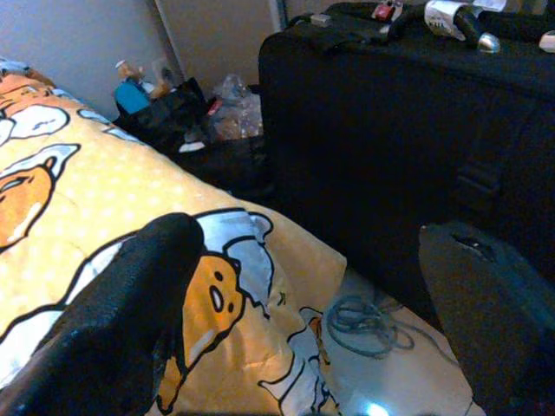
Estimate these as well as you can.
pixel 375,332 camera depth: 826 mm
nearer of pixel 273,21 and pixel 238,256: pixel 238,256
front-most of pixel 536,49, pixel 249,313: pixel 249,313
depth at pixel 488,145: 445 mm
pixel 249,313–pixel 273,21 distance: 903 mm
